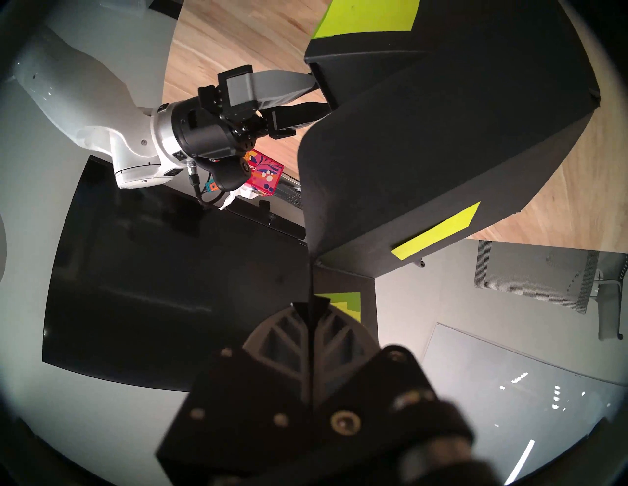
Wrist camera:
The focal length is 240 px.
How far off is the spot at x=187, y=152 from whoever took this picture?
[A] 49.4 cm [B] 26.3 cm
[B]
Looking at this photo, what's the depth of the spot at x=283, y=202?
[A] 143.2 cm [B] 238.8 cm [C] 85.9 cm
[A]
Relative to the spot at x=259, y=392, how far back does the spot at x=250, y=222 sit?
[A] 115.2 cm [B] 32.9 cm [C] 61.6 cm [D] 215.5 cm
[A]
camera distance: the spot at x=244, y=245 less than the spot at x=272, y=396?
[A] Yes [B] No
[B]
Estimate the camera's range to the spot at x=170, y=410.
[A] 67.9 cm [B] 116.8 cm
[B]
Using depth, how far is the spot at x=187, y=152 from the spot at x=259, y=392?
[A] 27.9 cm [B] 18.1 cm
[A]
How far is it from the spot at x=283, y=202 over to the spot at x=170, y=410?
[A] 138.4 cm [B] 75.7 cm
[A]
